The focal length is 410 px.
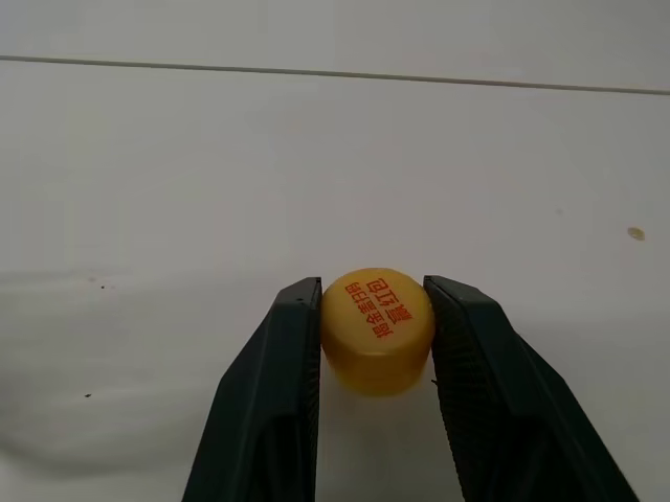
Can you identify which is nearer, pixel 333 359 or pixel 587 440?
pixel 587 440

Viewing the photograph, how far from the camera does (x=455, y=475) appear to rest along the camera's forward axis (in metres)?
0.08

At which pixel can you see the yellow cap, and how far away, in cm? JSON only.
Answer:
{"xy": [377, 329], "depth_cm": 8.5}

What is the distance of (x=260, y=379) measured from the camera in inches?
2.50

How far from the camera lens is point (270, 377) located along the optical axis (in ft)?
0.21

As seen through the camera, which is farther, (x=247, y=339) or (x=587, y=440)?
(x=247, y=339)

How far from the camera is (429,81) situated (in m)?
0.21

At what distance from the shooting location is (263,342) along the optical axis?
2.76 inches

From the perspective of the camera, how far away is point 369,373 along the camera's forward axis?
3.38 inches

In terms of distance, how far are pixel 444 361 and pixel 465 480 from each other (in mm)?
22

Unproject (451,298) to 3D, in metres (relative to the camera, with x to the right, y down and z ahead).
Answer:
(0.025, 0.010, 0.083)

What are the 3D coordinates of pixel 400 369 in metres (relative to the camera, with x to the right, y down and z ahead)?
(0.015, 0.025, 0.085)

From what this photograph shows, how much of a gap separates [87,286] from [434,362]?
0.10 m

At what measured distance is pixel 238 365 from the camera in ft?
0.22

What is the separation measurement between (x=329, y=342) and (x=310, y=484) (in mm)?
28

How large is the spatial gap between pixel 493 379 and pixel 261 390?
0.117ft

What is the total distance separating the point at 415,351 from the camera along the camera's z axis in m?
0.08
